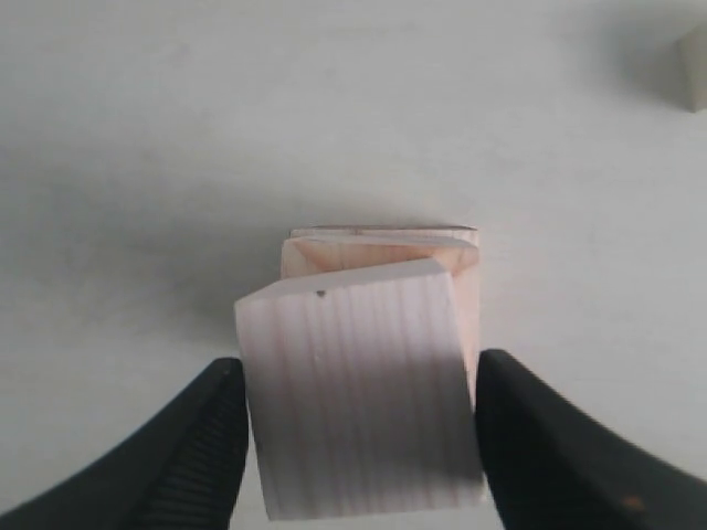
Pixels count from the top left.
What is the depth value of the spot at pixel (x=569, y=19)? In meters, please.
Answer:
Somewhere near 0.287 m.
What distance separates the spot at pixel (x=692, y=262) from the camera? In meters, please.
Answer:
0.286 m or so.
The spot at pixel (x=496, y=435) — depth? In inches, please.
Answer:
About 3.4 in.
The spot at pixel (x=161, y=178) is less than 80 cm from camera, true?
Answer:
yes
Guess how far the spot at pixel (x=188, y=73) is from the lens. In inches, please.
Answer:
That's 12.4 in.
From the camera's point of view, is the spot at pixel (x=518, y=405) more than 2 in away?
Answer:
yes
